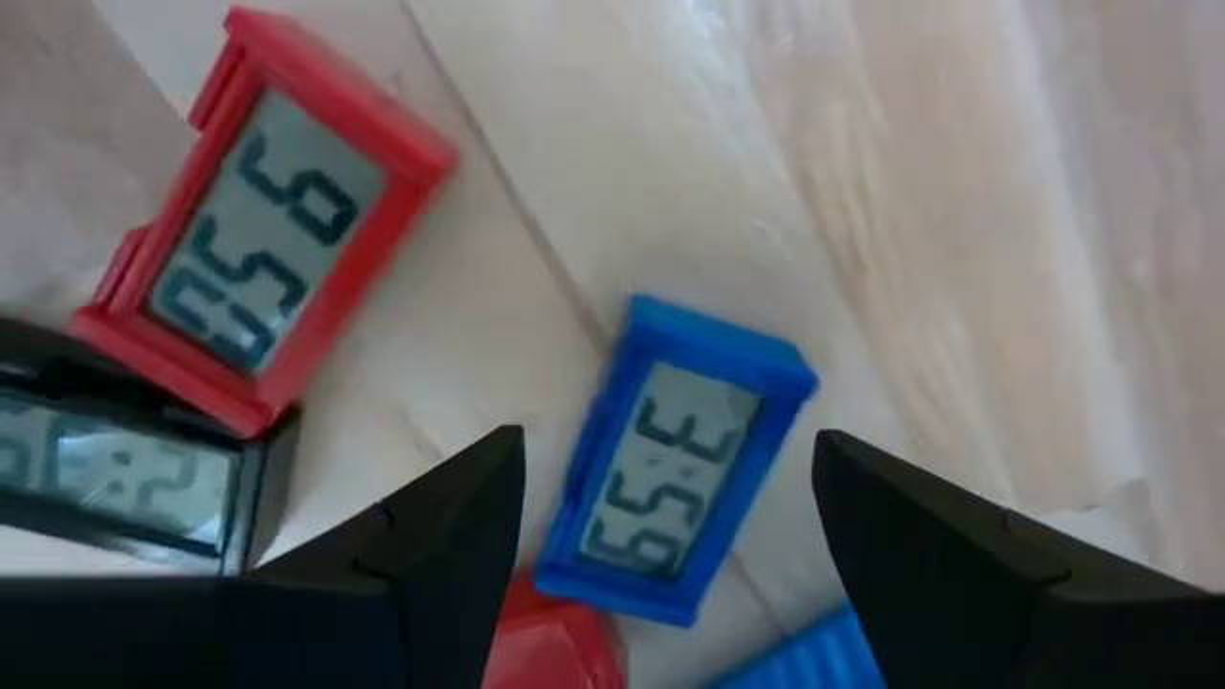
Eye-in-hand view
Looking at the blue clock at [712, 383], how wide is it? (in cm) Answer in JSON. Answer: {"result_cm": 3.6}
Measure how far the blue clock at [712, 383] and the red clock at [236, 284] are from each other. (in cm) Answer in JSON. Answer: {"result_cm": 8.5}
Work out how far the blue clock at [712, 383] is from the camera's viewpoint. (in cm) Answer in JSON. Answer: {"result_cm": 11.4}
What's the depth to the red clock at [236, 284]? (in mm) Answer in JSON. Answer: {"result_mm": 106}
